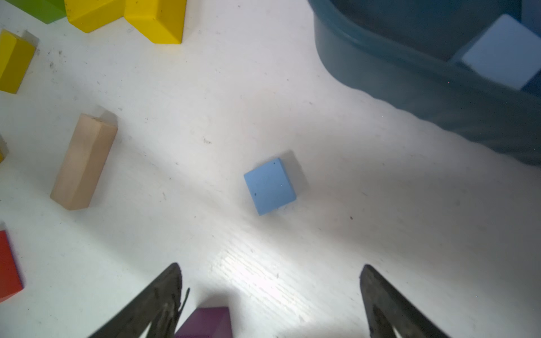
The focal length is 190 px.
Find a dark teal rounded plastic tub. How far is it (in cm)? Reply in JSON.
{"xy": [476, 108], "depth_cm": 9.1}
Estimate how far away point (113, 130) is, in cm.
16.7
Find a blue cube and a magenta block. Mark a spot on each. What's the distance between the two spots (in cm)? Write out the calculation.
Blue cube: at (267, 180), depth ≈ 13.1 cm
Magenta block: at (207, 323), depth ≈ 13.1 cm
Difference across the image ≈ 10.2 cm
Depth difference = 13.1 - 13.1 = 0.0 cm
Straight-line distance = √(difference across the image² + depth difference²) = √(10.2² + 0.0²) = 10.2 cm
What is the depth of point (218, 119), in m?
0.153
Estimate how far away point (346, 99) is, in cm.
13.8
